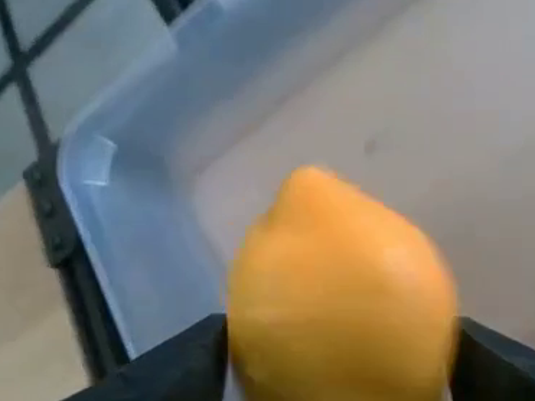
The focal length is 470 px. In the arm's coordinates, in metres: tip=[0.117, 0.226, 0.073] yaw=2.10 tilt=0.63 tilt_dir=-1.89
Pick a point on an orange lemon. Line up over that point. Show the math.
Orange lemon: pixel (342, 341)
Where the gripper would land: (338, 339)
Offset right in the picture ≈ 0.010 m
Offset up in the picture ≈ 0.001 m
Picture right, in the arm's axes = (cos(yaw), sin(yaw)) = (cos(2.10), sin(2.10)) = (-0.505, 0.863)
Picture up, in the arm's axes = (-sin(yaw), cos(yaw)) = (-0.863, -0.505)
Move = offset right * picture right + offset up * picture up = 0.010 * (-0.505, 0.863) + 0.001 * (-0.863, -0.505) = (-0.006, 0.008) m
New position = tip + move = (0.117, 0.226) + (-0.006, 0.008) = (0.111, 0.234) m
Length of the move = sqrt((-0.006)^2 + 0.008^2) = 0.010 m
Lined up already (within 0.02 m)? 0.010 < 0.02, so yes
